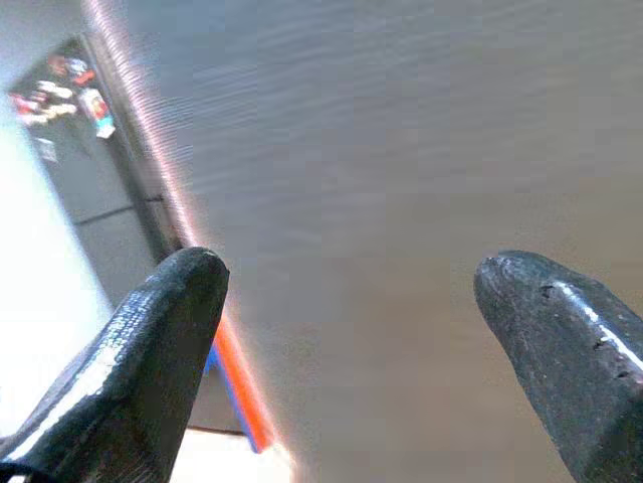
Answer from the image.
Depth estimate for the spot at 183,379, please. 7.6 centimeters
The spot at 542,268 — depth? 7.8 centimeters
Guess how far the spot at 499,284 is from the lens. 8.9 centimeters
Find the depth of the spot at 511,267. 8.5 centimeters
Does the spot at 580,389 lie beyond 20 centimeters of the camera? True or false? False
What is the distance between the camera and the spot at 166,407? 6.9 centimeters
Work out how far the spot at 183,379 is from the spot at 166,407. 0.7 centimeters
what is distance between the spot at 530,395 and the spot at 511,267 2.7 centimeters
